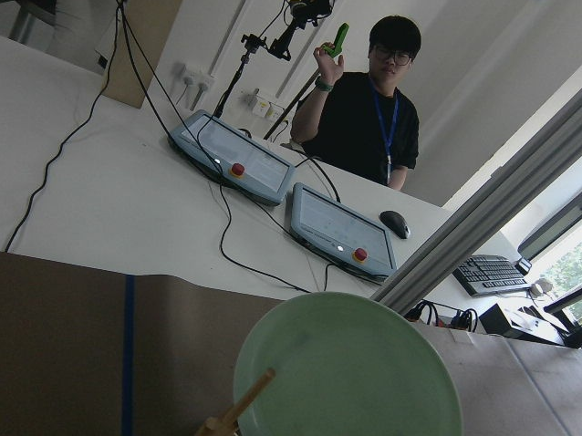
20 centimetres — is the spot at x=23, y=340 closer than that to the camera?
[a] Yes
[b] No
b
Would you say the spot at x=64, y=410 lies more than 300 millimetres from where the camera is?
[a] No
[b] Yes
b
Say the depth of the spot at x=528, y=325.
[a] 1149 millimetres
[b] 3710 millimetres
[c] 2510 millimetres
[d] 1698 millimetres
a
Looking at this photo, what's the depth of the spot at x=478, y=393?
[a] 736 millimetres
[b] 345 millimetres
a
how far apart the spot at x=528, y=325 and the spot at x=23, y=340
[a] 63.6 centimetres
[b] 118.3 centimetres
b
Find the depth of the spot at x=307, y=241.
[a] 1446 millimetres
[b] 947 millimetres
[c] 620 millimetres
b
